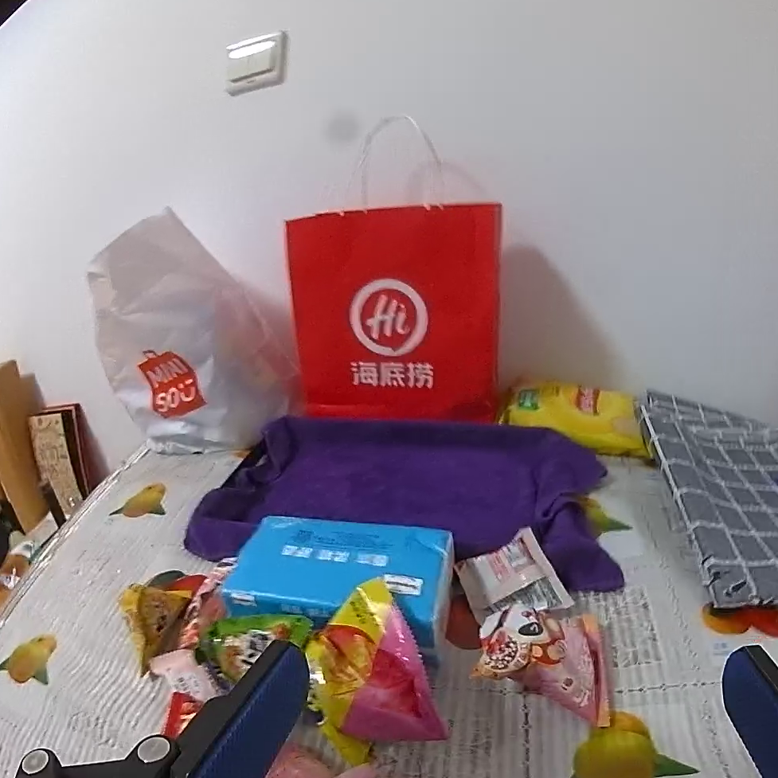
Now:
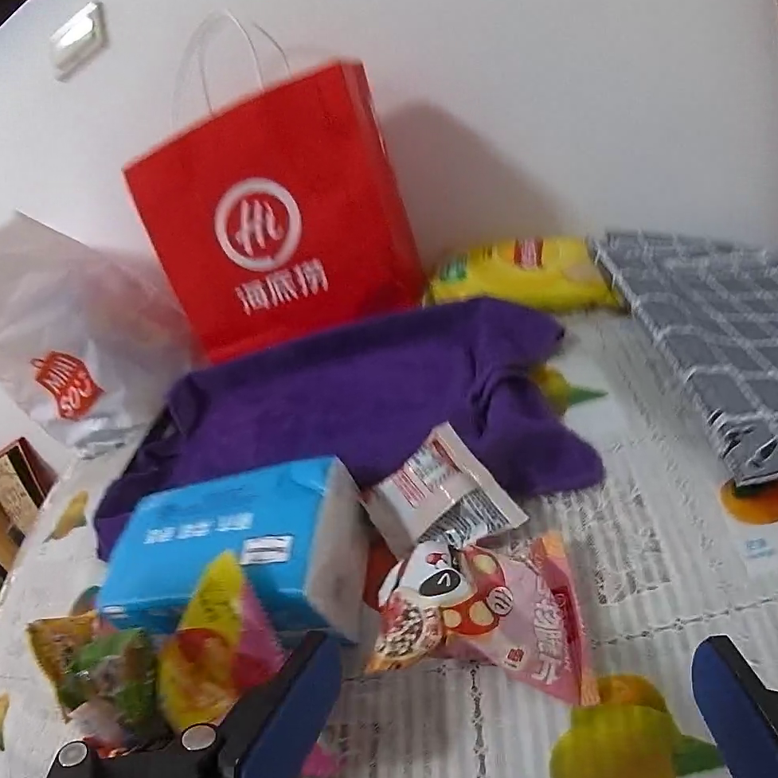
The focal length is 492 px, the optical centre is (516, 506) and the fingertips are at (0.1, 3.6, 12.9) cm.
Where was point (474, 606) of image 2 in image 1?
[549, 647]
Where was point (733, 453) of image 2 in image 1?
[714, 585]
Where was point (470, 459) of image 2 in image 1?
[542, 556]
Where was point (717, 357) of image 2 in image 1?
[716, 515]
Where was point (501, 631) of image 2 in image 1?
[562, 665]
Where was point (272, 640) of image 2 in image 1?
[411, 645]
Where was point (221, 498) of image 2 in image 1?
[358, 538]
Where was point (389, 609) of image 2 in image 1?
[493, 640]
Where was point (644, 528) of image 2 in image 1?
[647, 624]
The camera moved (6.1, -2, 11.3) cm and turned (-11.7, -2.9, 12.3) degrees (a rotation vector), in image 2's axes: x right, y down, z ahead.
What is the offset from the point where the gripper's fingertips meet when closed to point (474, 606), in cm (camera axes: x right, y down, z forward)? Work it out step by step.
Match in image 1: (549, 647)
Lens distortion: small
Without the rotation = (549, 647) rotated by (11.7, 2.9, -12.3) degrees = (590, 532)
Disparity in x = 590 − 474 = 116 px
Pixels from centre = 590 − 516 = 74 px
Depth = (focal length × move right − pixels from centre × move ahead) / disparity = (492 × 6.1 − 74 × 11.3) / 116 = (3001.2 − 836.2) / 116 = 2165 / 116 = 18.7 cm
Right of the camera = (x − centre x) × depth / focal length = (474 − 516) × 18.7 / 492 = -1.6 cm
Down from the camera = (y − centre y) × depth / focal length = (606 − 506) × 18.7 / 492 = 3.8 cm
Offset = (right, down, depth) − fingertips = (-1.6, 3.8, 18.7) − (0.1, 3.6, 12.9) = (-1.7, 0.2, 5.8) cm
Would the fingertips close on that exact spot? no
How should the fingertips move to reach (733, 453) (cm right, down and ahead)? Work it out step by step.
Match in image 1: (714, 585)
Lens distortion: too large to triangulate
Depth by eye ≈ 24.8 cm
Right of the camera ≈ 11.8 cm
Down from the camera ≈ -2.9 cm
Offset = (right, down, depth) − fingertips = (11.8, -2.9, 24.8) − (0.1, 3.6, 12.9) = (11.7, -6.5, 11.9) cm
Would the fingertips close on that exact spot? no
